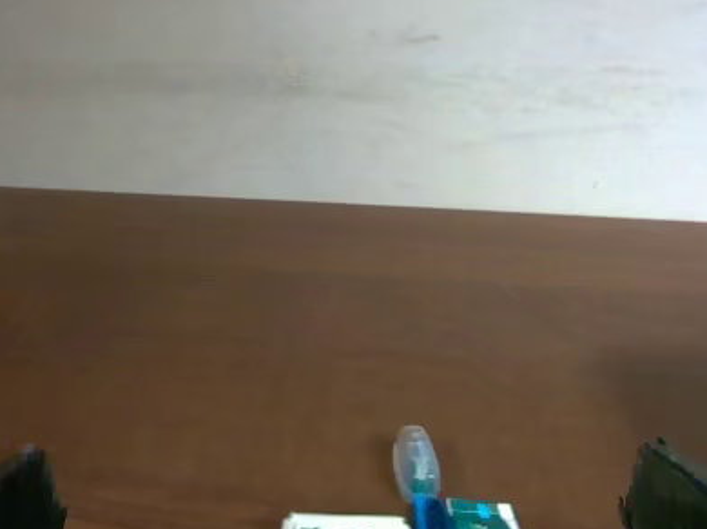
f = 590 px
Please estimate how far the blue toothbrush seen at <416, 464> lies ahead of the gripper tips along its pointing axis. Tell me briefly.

Estimated 0.149 metres.

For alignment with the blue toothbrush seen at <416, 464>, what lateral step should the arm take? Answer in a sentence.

My estimate is 0.034 metres to the right.

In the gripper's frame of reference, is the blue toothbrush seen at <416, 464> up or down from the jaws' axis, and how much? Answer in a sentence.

It's 0.142 metres down.

